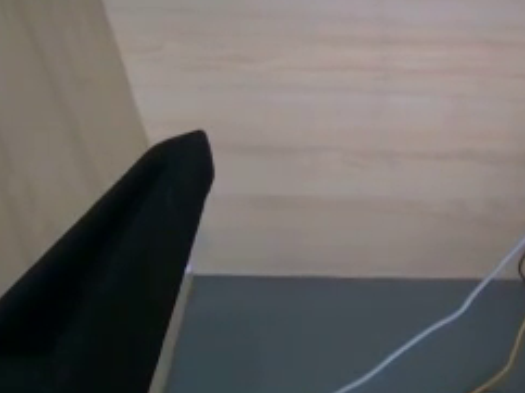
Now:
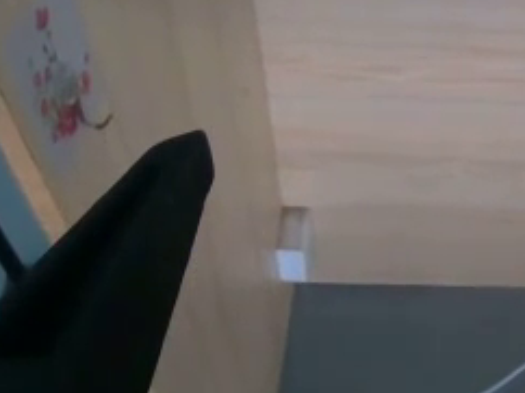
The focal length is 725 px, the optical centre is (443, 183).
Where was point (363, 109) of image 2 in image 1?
[225, 99]
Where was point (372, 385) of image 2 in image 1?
[259, 374]
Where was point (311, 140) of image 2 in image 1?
[180, 130]
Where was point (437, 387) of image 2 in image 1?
[324, 377]
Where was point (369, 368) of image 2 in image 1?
[259, 357]
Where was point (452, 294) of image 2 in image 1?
[348, 285]
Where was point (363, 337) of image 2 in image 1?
[256, 327]
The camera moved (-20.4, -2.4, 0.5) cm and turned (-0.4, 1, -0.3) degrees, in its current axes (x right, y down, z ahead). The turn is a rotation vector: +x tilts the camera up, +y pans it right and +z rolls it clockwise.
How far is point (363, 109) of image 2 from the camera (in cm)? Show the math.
In image 1: (225, 99)
Lens distortion: small
Corrected for the turn = (225, 99) rotated by (0.4, -1, 0.3) degrees = (211, 92)
Disparity in x = 211 - 363 = -152 px
Pixels from centre = 211 - 443 = -232 px
Depth = (focal length · move right - pixels from centre · move ahead) / disparity = (725 · (-20.4) - (-232) · 0.5) / (-152) = (-14790 - (-116)) / (-152) = -14674 / (-152) = 96.5 cm
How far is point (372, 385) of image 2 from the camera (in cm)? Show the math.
In image 1: (259, 374)
Lens distortion: small
Corrected for the turn = (259, 374) rotated by (0.4, -1, 0.3) degrees = (245, 368)
Disparity in x = 245 - 372 = -127 px
Pixels from centre = 245 - 443 = -198 px
Depth = (focal length · move right - pixels from centre · move ahead) / disparity = (725 · (-20.4) - (-198) · 0.5) / (-127) = (-14790 - (-99)) / (-127) = -14691 / (-127) = 115.7 cm
